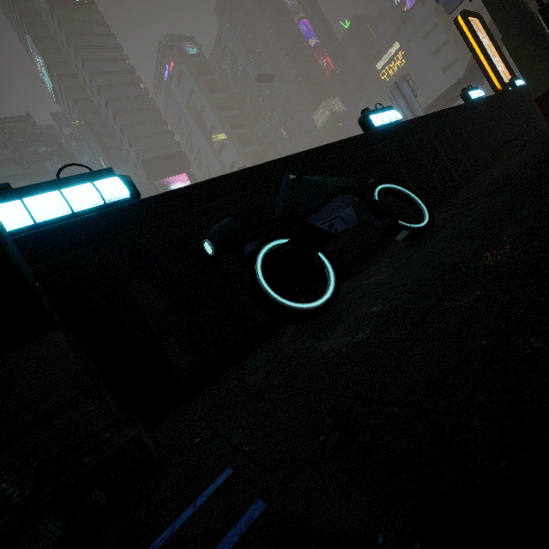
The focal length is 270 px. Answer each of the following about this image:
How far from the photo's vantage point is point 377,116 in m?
5.60

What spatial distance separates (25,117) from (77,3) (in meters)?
29.4

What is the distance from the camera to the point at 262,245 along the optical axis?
2660 millimetres

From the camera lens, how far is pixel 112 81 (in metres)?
56.3

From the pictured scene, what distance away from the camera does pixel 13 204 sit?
93.0 inches

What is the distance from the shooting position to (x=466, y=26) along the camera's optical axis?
12117 mm

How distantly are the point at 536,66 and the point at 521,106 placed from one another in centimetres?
156

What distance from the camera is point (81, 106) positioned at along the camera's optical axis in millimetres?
57906

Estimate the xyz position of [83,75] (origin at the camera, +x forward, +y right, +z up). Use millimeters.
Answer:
(57344, -39872, 41485)

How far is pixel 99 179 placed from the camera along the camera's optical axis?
277cm

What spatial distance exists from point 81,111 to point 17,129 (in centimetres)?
1267

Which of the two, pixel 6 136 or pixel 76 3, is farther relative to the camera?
pixel 76 3

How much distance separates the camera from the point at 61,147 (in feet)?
172

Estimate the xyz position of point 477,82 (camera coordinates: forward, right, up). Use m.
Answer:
(36.31, 26.84, 25.36)

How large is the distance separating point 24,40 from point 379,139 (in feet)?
325

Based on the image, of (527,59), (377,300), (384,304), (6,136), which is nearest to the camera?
(384,304)

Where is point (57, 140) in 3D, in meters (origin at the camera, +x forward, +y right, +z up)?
(55.38, -43.69, 27.08)

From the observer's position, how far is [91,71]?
54656mm

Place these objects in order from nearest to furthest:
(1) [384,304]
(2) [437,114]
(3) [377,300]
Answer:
(1) [384,304] → (3) [377,300] → (2) [437,114]

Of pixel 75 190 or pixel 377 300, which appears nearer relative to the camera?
pixel 377 300

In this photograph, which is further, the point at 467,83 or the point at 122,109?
the point at 122,109

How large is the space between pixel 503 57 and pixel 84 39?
247 feet

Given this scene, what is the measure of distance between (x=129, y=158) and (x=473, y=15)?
63.2 metres
